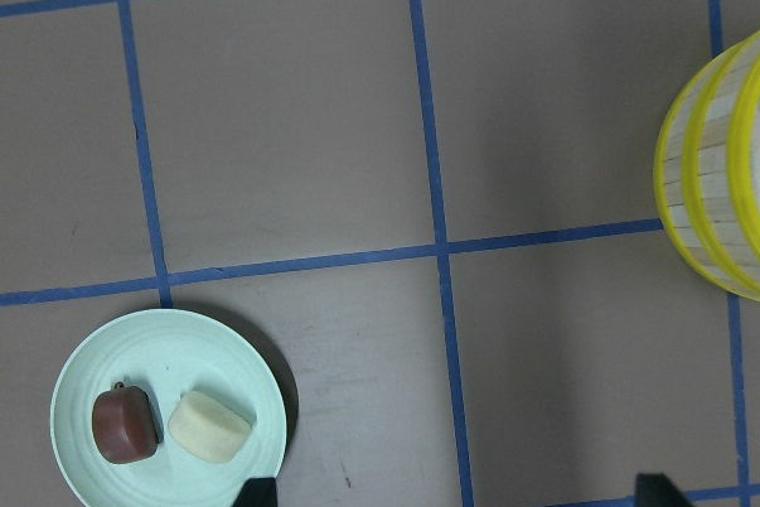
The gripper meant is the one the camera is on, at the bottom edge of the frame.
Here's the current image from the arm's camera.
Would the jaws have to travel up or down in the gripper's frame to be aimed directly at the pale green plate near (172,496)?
Down.
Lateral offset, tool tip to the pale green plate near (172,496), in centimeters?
22.0 cm left.
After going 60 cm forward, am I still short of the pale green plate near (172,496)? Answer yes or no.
No.
